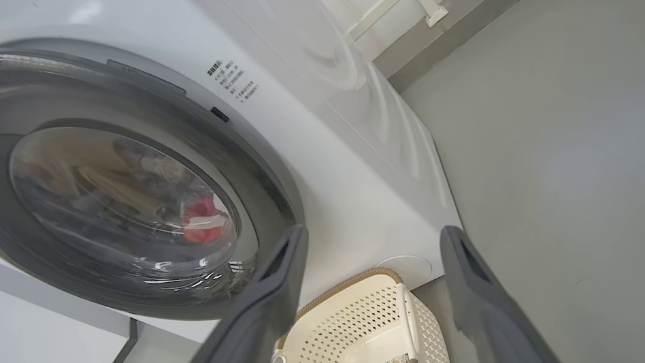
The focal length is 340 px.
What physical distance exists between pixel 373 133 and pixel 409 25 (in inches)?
35.74

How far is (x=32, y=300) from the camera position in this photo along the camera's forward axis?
54.97 inches

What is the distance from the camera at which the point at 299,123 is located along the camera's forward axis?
0.381 m

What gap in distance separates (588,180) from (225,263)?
590 mm

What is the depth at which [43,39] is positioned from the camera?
0.340 m

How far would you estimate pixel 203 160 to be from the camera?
373mm

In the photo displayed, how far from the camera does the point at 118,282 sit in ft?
1.884

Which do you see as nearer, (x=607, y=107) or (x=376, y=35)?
(x=607, y=107)

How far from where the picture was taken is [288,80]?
37.5cm

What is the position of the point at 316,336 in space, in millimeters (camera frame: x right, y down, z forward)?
(-13, 293, 615)

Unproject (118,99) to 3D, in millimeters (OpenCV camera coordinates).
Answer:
(-187, -74, 335)

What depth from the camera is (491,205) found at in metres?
0.597

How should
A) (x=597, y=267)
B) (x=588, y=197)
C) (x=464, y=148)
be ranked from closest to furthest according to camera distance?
(x=597, y=267), (x=588, y=197), (x=464, y=148)

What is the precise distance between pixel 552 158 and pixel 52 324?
1855mm

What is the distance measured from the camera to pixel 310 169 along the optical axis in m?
0.419

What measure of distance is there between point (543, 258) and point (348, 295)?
1.053 feet

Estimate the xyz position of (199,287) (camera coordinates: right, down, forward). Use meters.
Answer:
(-0.199, 0.172, 0.555)

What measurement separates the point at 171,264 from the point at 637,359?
0.669 meters

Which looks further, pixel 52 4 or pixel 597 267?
pixel 597 267

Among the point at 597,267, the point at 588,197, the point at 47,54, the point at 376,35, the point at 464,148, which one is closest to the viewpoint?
the point at 47,54

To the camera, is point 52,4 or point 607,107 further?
point 607,107

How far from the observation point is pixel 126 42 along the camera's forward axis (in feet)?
1.121

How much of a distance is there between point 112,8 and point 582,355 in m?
0.623
